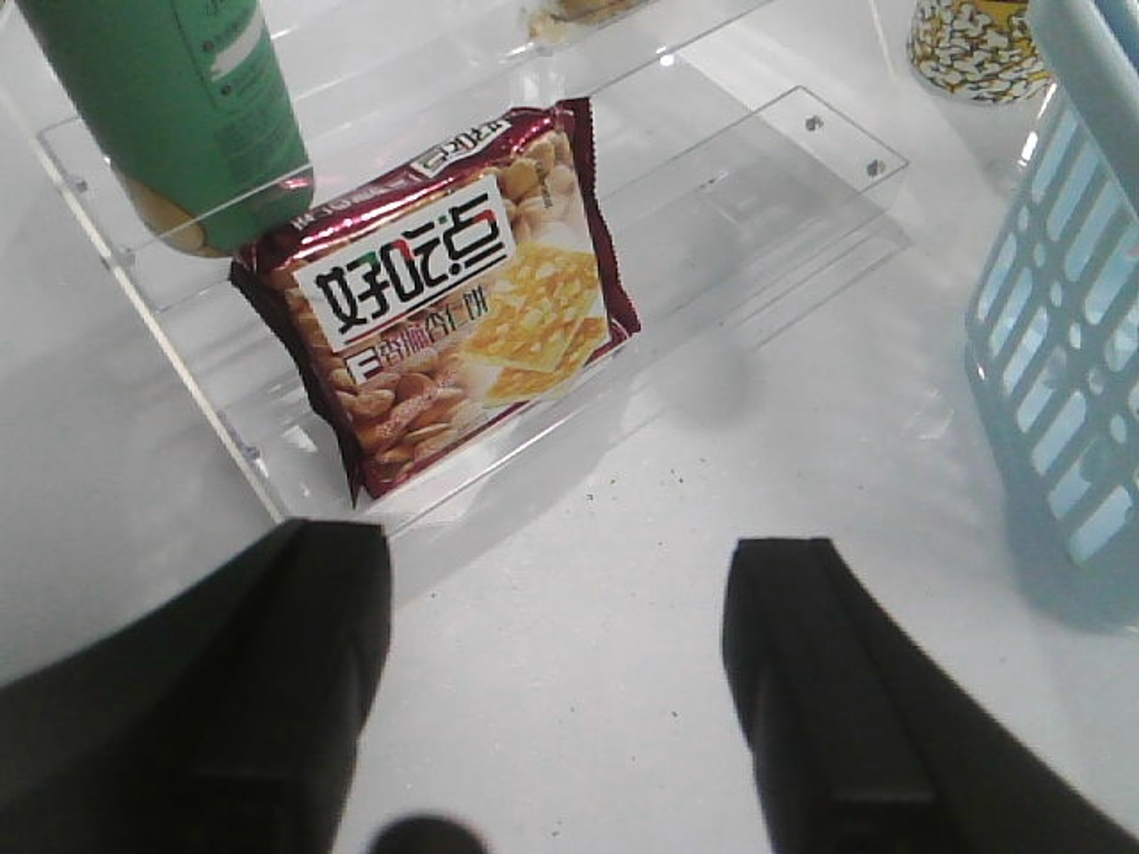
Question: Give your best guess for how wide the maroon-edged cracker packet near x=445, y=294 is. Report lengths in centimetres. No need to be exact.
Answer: 14 cm

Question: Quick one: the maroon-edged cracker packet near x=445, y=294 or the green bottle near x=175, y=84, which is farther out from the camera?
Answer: The maroon-edged cracker packet

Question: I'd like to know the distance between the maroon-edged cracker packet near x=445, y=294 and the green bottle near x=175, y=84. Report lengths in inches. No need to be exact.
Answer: 4 in

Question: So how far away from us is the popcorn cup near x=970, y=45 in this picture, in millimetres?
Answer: 489 mm

